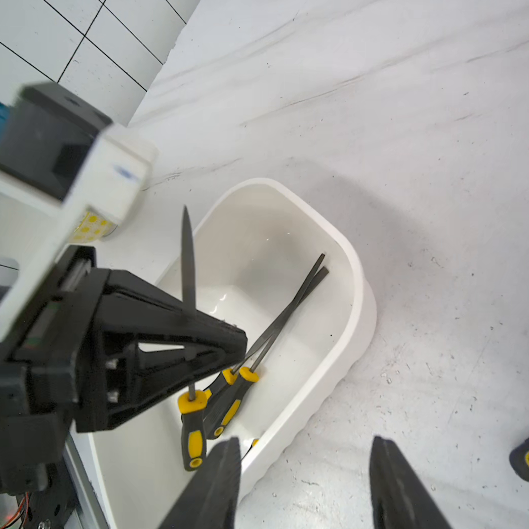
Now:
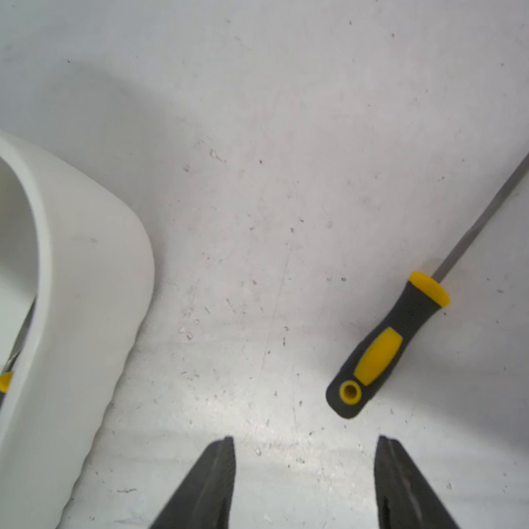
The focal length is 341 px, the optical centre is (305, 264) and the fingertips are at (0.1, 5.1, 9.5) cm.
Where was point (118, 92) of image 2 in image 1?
[367, 204]
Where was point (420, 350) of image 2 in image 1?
out of view
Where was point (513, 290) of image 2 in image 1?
out of view
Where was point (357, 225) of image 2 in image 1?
out of view
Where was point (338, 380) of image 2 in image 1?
[523, 448]
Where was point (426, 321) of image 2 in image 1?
out of view
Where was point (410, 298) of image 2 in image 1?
out of view
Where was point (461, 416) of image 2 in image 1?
out of view
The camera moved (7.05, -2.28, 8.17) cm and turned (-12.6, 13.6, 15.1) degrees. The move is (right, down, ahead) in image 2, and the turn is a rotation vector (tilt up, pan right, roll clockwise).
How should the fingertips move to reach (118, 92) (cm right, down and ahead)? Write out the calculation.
In image 1: (367, 204)
Lens distortion: small
Corrected for the turn = (367, 204) rotated by (12.6, -13.6, -15.1) degrees = (258, 119)
Disparity in x = 258 - 118 = 140 px
Pixels from centre = 258 - 305 = -47 px
Depth = (focal length · move right - pixels from centre · move ahead) / disparity = (341 · 7.05 - (-47) · 8.17) / 140 = (2404.05 - (-383.99)) / 140 = 2788.04 / 140 = 19.9 cm
Right of the camera ≈ -10.9 cm
Down from the camera ≈ -9.4 cm
From the fingertips = (right, down, depth) - fingertips = (-10.9, -9.4, 19.9) - (0.1, 5.1, 9.5) = (-11.0, -14.5, 10.4) cm
Between the fingers? no
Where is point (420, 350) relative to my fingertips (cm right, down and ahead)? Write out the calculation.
In image 1: out of view, so can't triangulate
Depth by eye ≈ 13.8 cm
Right of the camera ≈ 4.7 cm
Down from the camera ≈ 3.2 cm
From the fingertips = (right, down, depth) - fingertips = (4.7, 3.2, 13.8) - (0.1, 5.1, 9.5) = (4.6, -1.9, 4.3) cm
Between the fingers? no
